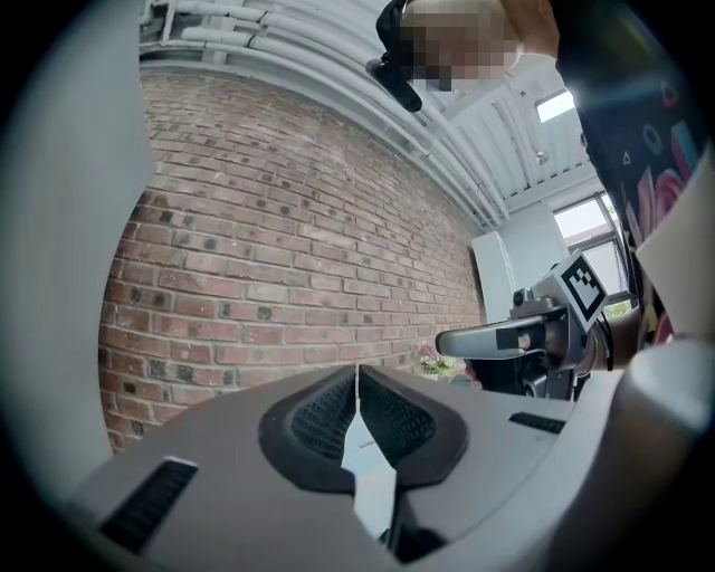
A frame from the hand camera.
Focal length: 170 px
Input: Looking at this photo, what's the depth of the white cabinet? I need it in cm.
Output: 135.5 cm
